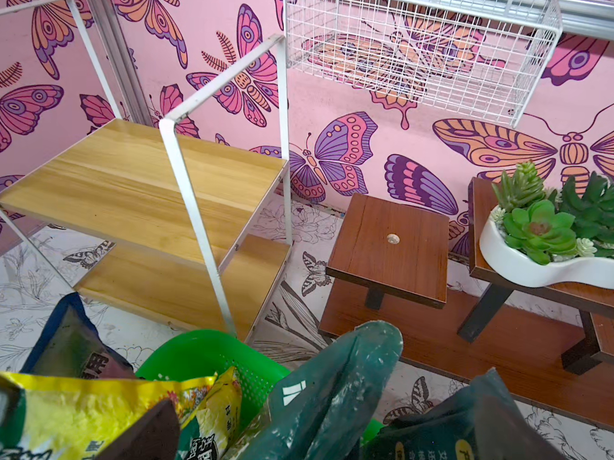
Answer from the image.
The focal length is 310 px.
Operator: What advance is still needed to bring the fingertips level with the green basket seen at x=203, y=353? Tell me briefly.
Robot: Around 22.8cm to go.
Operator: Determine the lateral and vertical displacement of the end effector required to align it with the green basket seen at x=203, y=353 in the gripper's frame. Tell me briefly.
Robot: It's 16.1cm to the left and 20.5cm down.
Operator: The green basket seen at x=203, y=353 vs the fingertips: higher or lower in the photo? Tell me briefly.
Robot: The green basket seen at x=203, y=353 is higher in the photo.
